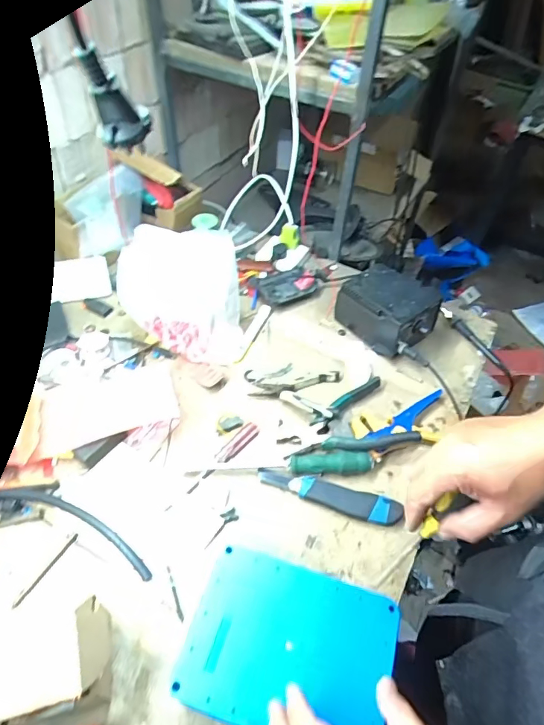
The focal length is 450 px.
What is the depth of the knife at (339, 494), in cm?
60.6
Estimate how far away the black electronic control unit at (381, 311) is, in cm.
79.2
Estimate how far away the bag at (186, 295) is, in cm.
72.6
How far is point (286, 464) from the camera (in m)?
0.610
